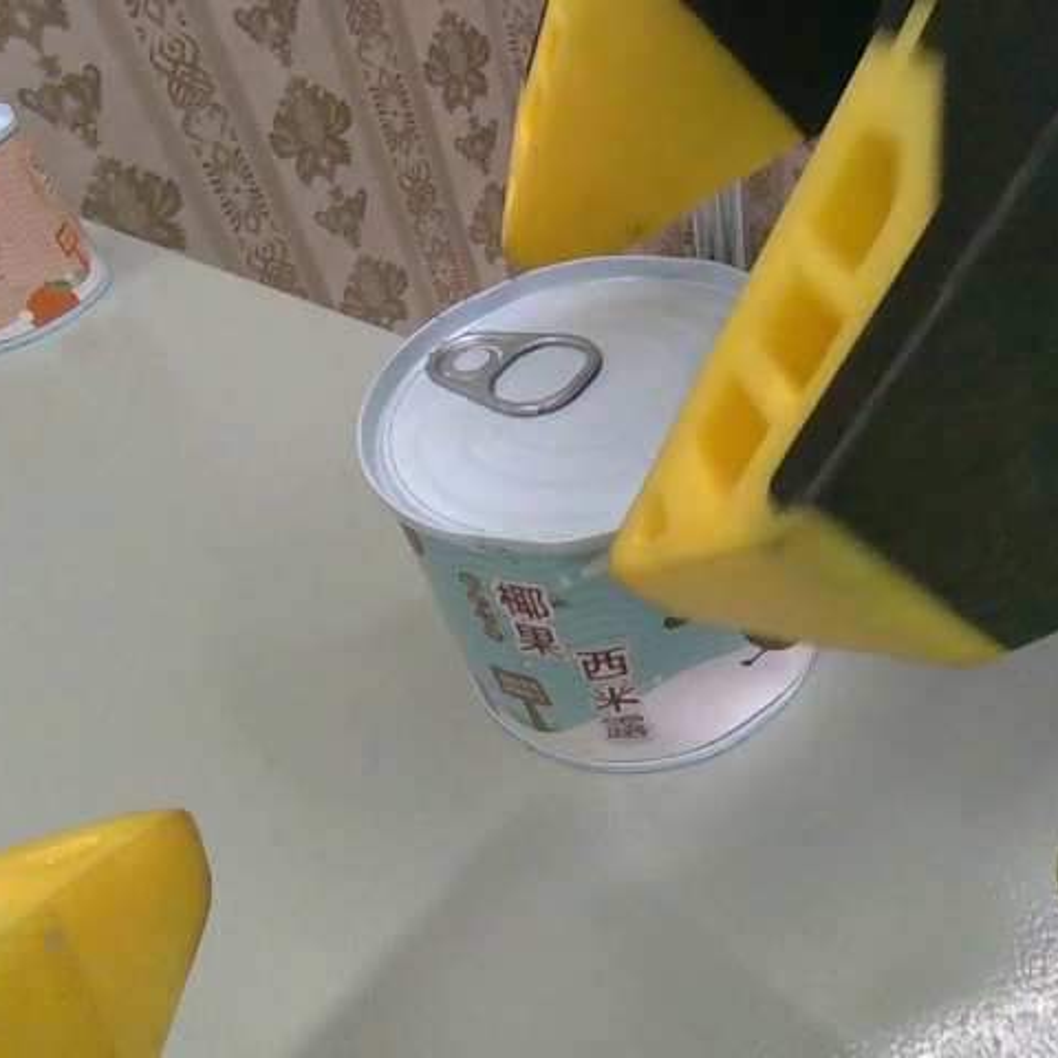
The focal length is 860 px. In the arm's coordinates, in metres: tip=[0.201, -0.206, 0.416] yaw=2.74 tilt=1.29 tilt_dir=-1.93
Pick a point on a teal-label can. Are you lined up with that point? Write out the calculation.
Teal-label can: at (565, 552)
Spot straight below the gripper: (681, 1010)
Gap right in the picture ≈ -0.008 m
Gap up in the picture ≈ 0.040 m
Picture right, in the arm's axes = (cos(yaw), sin(yaw)) = (cos(2.74), sin(2.74)) = (-0.920, 0.391)
Picture up, in the arm's axes = (-sin(yaw), cos(yaw)) = (-0.391, -0.920)
Move = gap right × picture right + gap up × picture up = -0.008 × (-0.920, 0.391) + 0.040 × (-0.391, -0.920) = (-0.008, -0.040) m
New position = tip + move = (0.201, -0.206) + (-0.008, -0.040) = (0.193, -0.246) m
Length of the move = √((-0.008)² + (-0.040)²) = 0.041 m
Lined up (within 0.02 m)? 0.041 ≥ 0.02, so no
